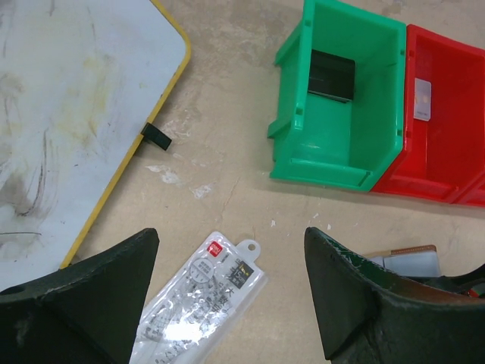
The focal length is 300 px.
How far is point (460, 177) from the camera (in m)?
0.351
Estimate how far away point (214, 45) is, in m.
0.337
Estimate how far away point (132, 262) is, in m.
0.112
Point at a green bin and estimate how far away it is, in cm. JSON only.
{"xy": [333, 152], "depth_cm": 36.6}
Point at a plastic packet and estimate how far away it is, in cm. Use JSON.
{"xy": [201, 304], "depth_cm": 30.0}
